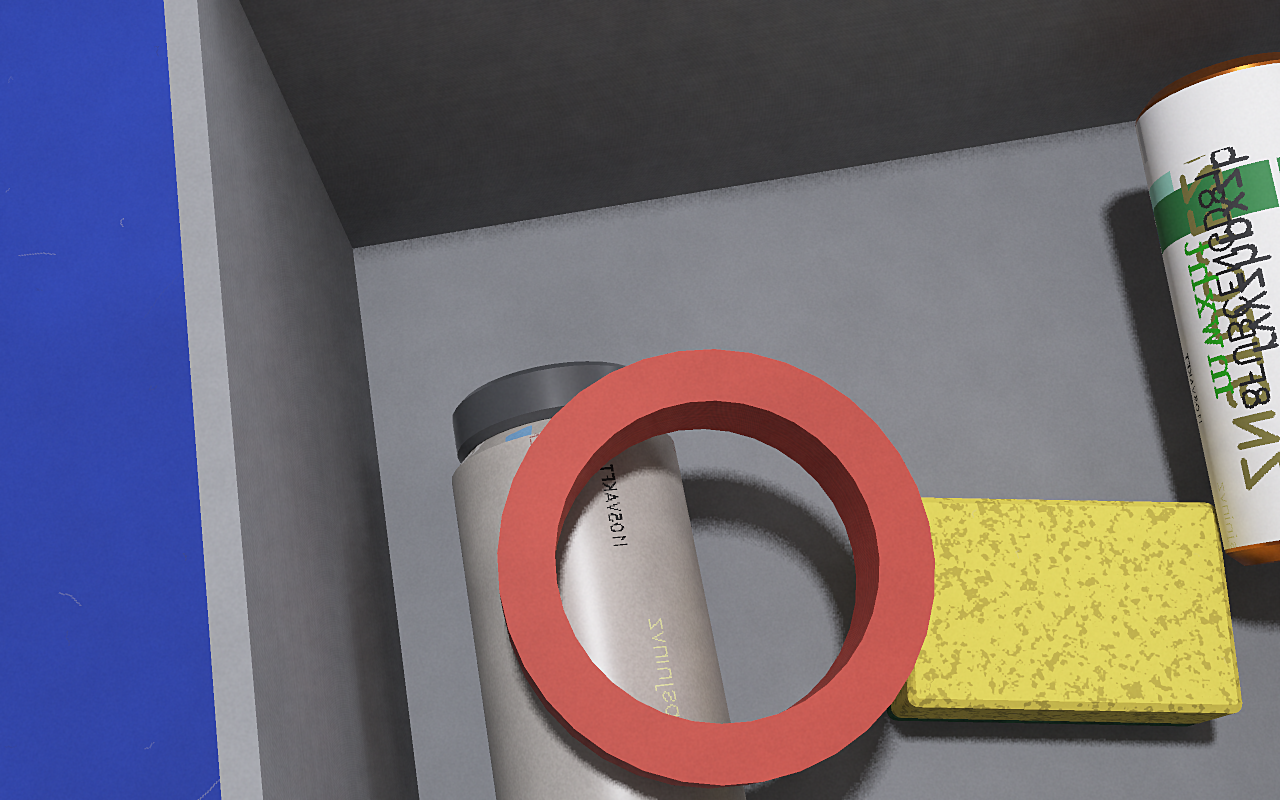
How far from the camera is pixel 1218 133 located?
355mm

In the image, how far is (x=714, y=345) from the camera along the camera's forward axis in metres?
0.42

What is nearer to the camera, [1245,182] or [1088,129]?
[1245,182]

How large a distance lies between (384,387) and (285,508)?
152 mm

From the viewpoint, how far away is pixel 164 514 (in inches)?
15.93

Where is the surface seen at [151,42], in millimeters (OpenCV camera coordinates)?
(-171, -125, 463)

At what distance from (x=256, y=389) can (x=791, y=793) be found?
0.20 metres

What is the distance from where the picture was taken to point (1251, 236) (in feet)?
1.14

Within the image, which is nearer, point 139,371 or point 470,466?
point 470,466

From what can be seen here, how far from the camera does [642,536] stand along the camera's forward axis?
339 millimetres

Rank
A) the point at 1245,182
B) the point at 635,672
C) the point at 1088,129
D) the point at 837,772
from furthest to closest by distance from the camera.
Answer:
1. the point at 1088,129
2. the point at 837,772
3. the point at 1245,182
4. the point at 635,672

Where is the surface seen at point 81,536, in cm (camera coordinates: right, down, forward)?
(-17.0, 4.1, 40.2)

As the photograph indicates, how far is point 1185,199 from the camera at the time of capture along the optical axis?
0.36 m

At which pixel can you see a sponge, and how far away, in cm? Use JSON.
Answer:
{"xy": [1074, 615], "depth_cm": 35.6}

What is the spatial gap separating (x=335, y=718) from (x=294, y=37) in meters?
0.17

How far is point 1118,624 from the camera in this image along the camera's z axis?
355 millimetres

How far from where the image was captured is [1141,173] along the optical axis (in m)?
0.44

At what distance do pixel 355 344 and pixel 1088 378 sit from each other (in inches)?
8.97
